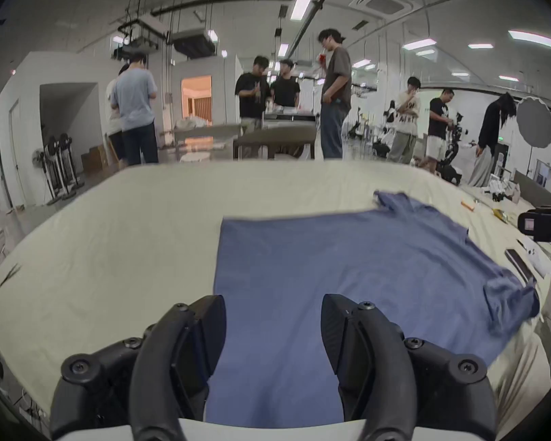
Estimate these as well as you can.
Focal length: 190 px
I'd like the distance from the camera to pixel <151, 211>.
478 mm
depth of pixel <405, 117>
2114 mm
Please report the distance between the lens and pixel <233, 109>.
5882 mm
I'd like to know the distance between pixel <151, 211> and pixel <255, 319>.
433 mm
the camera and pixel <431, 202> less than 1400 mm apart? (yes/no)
Yes
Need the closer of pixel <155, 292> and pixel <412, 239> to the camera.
Pixel <155, 292>
